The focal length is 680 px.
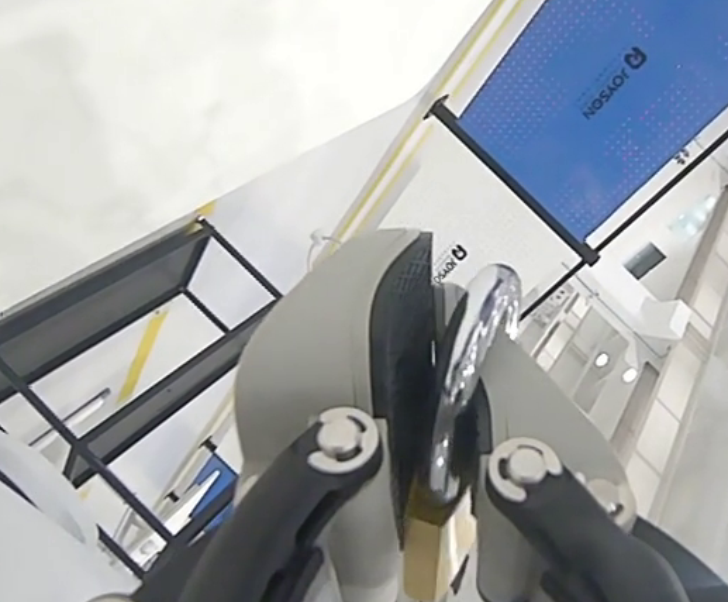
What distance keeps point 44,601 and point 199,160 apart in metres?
0.303

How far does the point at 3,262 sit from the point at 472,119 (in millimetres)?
3359

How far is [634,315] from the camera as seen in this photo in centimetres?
1059.9

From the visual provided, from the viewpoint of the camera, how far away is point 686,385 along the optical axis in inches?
417.88

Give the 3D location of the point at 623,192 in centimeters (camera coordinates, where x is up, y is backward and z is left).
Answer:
(53.8, -320.9, -127.7)

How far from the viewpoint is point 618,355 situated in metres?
10.713

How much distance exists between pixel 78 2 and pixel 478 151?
346.9 cm

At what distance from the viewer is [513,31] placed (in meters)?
3.113

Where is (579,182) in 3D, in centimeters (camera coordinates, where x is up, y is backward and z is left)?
(60.1, -331.8, -108.8)

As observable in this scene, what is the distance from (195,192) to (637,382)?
445.87 inches

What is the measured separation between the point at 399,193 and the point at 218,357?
2131 millimetres

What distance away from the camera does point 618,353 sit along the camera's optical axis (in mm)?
10720

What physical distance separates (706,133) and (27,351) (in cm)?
274.3

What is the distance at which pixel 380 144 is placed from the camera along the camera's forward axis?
3.596 metres

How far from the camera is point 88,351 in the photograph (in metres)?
2.579

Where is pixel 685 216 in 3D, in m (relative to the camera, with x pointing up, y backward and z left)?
(1.415, -10.673, -5.335)

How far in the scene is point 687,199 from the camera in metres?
10.639

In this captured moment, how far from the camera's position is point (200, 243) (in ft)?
8.011
